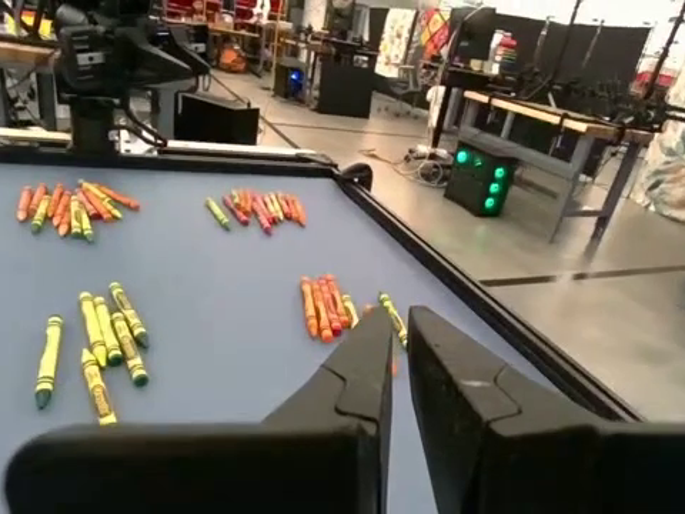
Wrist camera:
If this photo were flipped top to bottom, which half would the yellow crayon seen at (99,393) appear in, left or right? left
If this image were a map with north pointing up, which of the yellow crayon seen at (99,393) or the green-yellow crayon seen at (117,293) would lie further north? the green-yellow crayon
